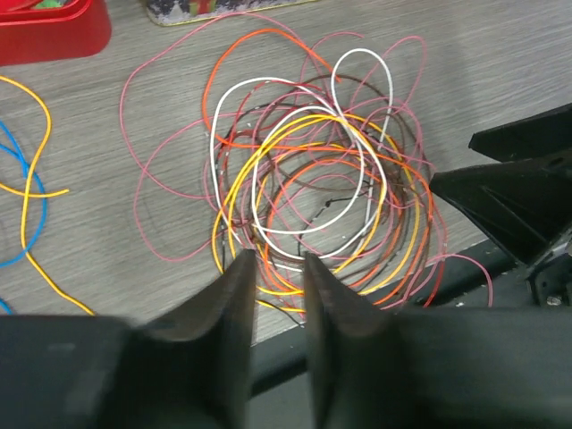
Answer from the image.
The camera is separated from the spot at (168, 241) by 27 cm.
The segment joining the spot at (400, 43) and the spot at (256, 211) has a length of 20 cm.
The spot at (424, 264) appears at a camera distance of 33 cm.
